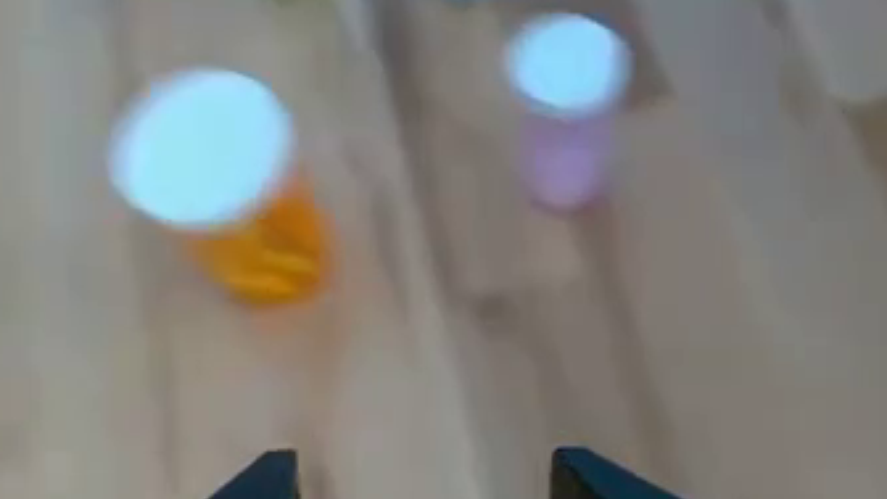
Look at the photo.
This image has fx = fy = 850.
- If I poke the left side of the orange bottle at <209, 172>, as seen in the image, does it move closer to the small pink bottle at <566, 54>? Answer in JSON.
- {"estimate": "yes"}
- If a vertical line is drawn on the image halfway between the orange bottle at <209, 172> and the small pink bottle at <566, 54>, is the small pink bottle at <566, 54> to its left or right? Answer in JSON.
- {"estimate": "right"}
